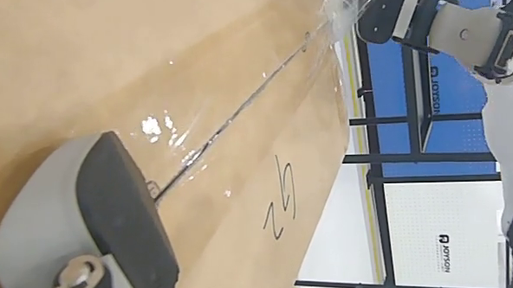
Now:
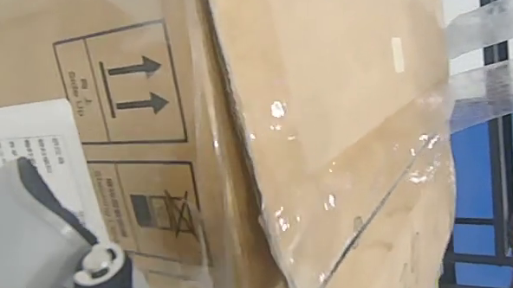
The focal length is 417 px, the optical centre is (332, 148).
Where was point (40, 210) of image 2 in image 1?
moved
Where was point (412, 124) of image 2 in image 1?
[267, 37]
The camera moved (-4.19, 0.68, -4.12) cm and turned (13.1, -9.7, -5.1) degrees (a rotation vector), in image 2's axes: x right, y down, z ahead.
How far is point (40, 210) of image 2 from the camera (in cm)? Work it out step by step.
In image 1: it moved, so can't triangulate
Estimated depth ≈ 8.1 cm
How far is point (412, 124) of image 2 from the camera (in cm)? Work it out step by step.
In image 1: (267, 37)
Lens distortion: small
With the camera's turn undone = (267, 37) rotated by (-13.1, 9.7, 5.1) degrees = (345, 134)
Disparity in x = 345 − 412 = -67 px
Pixels from centre = 345 − 332 = 13 px
Depth = (focal length × move right − pixels from centre × move ahead) / disparity = (417 × (-4.19) − 13 × (-4.12)) / (-67) = (-1747.23 − (-53.56)) / (-67) = -1693.67 / (-67) = 25.3 cm
